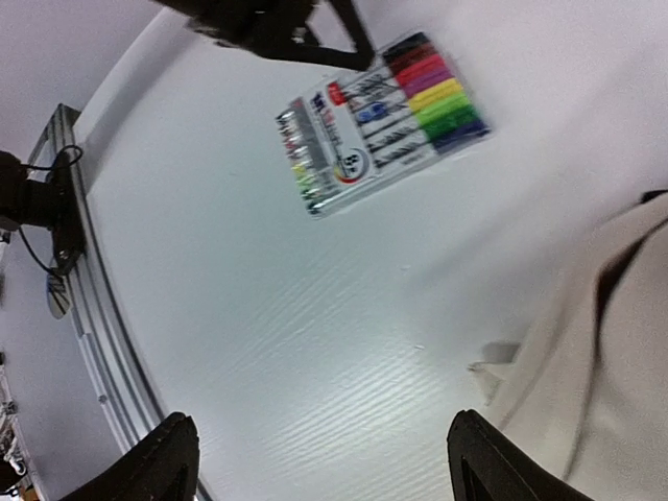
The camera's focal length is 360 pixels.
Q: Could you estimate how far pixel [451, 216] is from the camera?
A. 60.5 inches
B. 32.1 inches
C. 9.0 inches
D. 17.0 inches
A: C. 9.0 inches
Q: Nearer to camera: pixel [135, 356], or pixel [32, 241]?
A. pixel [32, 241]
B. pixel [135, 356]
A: B. pixel [135, 356]
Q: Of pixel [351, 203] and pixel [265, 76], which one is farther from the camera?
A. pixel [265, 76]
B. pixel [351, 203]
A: A. pixel [265, 76]
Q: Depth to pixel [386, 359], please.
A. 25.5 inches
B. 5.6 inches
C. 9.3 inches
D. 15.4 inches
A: C. 9.3 inches
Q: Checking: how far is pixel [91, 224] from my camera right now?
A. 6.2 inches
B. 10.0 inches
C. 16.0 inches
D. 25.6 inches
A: C. 16.0 inches
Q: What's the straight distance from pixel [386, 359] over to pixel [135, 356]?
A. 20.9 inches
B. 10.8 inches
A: B. 10.8 inches
